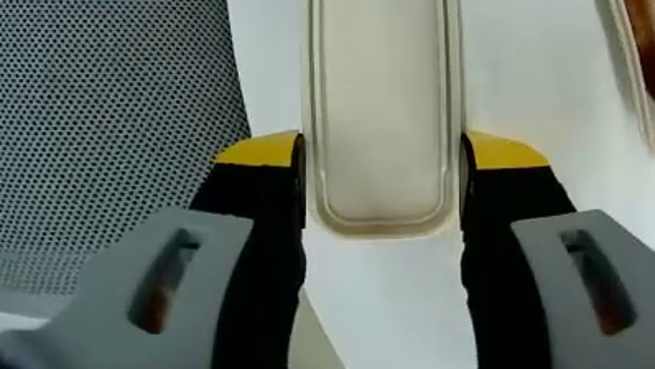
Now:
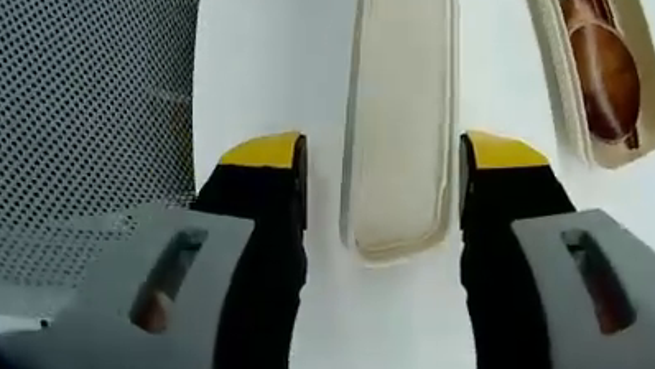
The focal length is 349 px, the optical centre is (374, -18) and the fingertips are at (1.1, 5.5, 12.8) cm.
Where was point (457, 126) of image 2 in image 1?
[460, 111]
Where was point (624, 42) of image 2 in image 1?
out of view
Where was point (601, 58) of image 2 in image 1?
out of view
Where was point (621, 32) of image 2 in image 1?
out of view
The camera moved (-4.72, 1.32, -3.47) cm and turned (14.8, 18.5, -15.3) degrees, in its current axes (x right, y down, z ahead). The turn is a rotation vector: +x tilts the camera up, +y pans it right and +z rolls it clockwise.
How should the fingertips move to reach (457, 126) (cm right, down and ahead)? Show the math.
Match in image 1: (460, 111)
Lens distortion: significant, but it mostly cancels in the depth
Corrected for the turn = (460, 111) rotated by (-14.8, -18.5, 15.3) degrees = (295, 230)
Disparity in x = 295 - 457 = -162 px
Pixels from centre = 295 - 374 = -79 px
Depth = (focal length * move right - pixels from centre * move ahead) / disparity = (349 * (-4.72) - (-79) * (-3.47)) / (-162) = (-1647.28 - 274.13) / (-162) = -1921.41 / (-162) = 11.9 cm
Right of the camera ~ 3.1 cm
Down from the camera ~ 5.4 cm
From the fingertips = (right, down, depth) - fingertips = (3.1, 5.4, 11.9) - (1.1, 5.5, 12.8) = (2.0, -0.1, -0.9) cm
Would closing now pinch that exact spot? yes
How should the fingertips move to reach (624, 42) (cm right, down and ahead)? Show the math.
Match in image 1: out of view, so can't triangulate
Depth ~ 13.5 cm
Right of the camera ~ 12.0 cm
Down from the camera ~ 2.9 cm
From the fingertips = (right, down, depth) - fingertips = (12.0, 2.9, 13.5) - (1.1, 5.5, 12.8) = (10.9, -2.6, 0.7) cm
Would closing now pinch that exact spot? no
